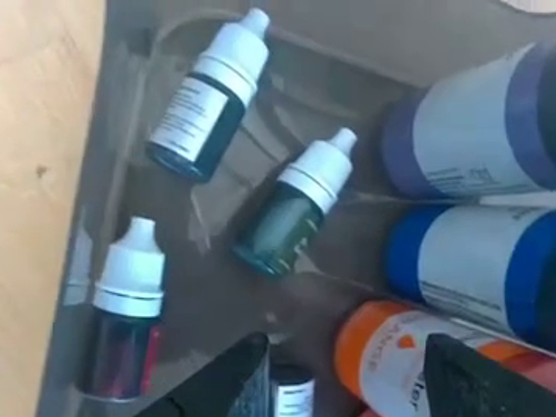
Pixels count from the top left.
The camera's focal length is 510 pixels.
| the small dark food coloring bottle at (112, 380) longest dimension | 5 cm |
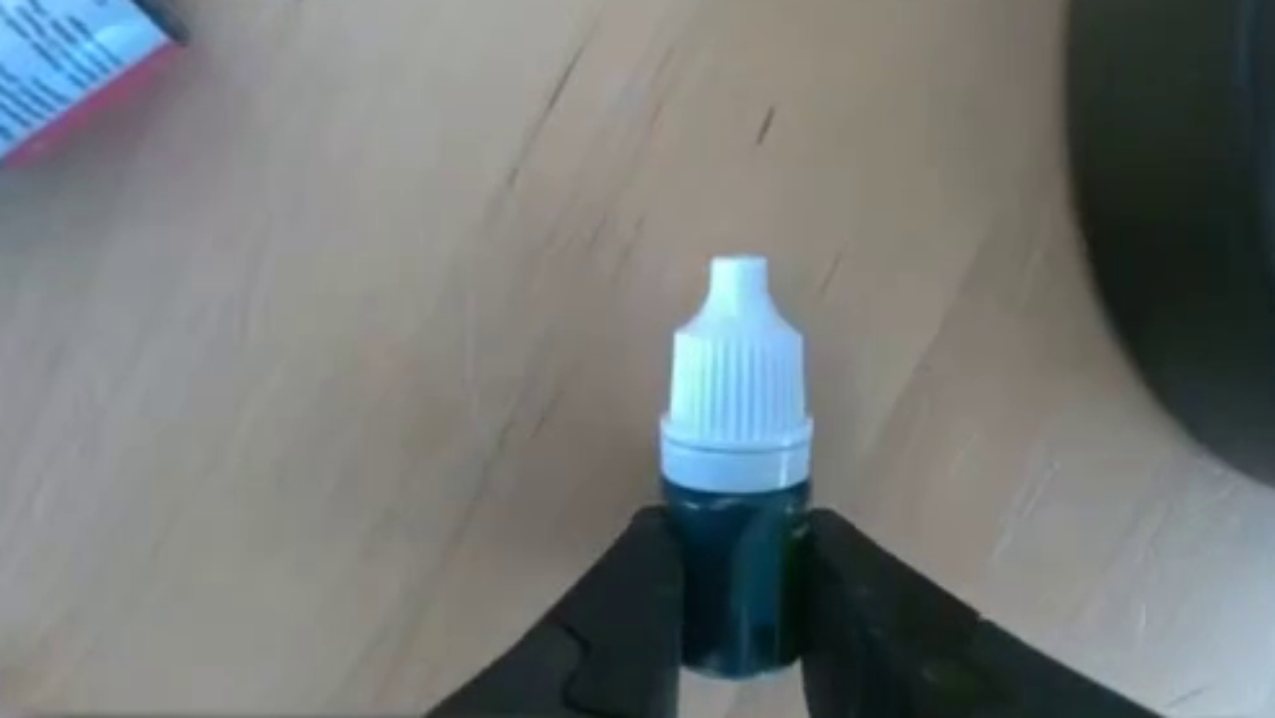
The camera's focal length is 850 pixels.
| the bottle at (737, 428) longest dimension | 5 cm |
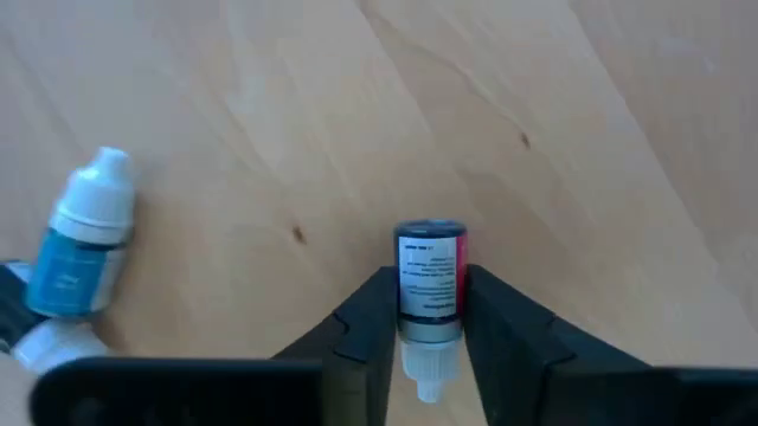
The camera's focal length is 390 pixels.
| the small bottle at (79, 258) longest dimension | 5 cm |
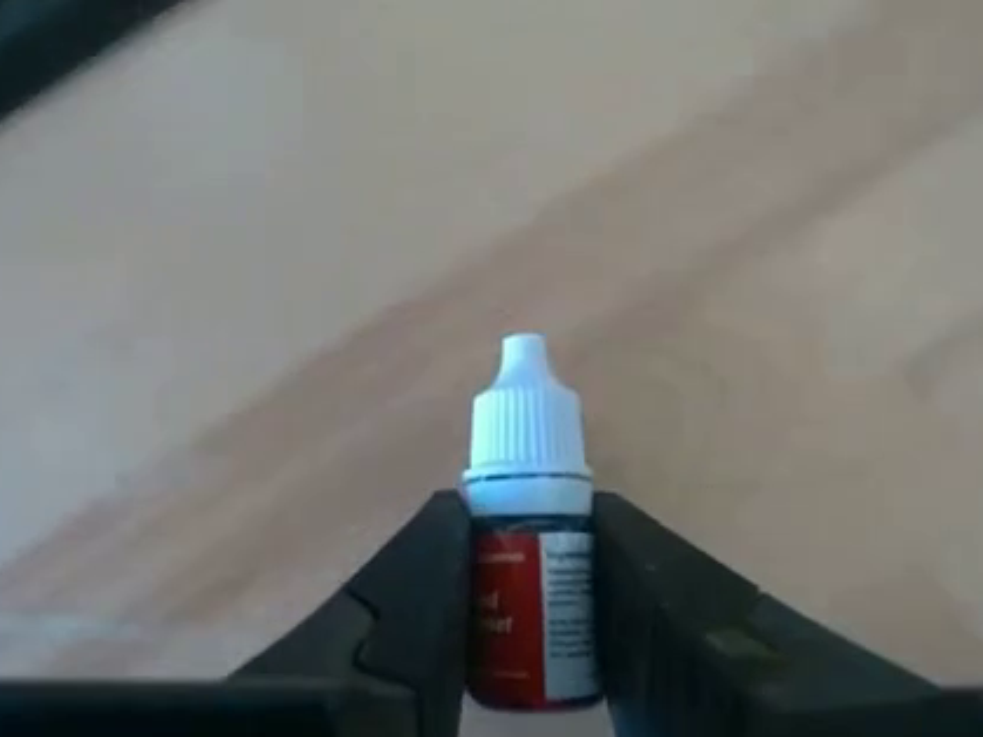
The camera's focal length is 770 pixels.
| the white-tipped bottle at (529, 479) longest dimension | 5 cm |
